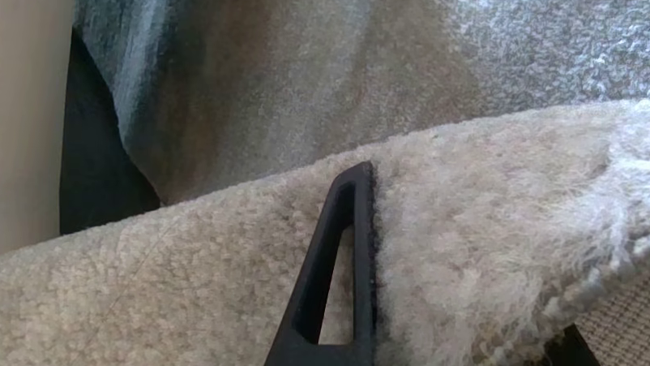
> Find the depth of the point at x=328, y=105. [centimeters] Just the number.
35.4
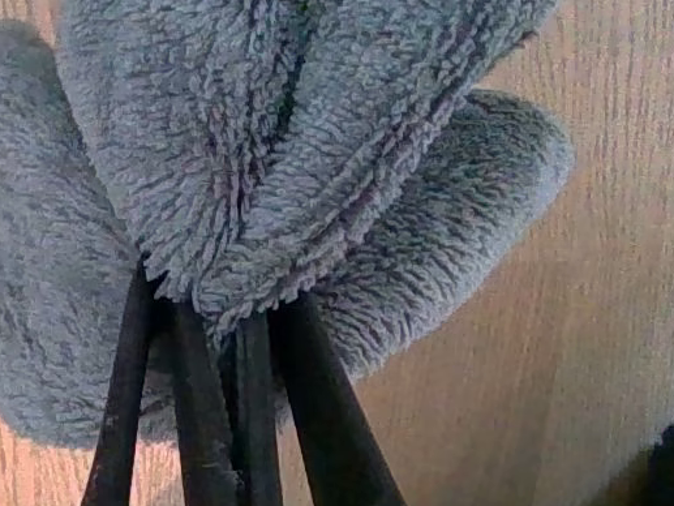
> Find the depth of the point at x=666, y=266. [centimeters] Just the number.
52.7
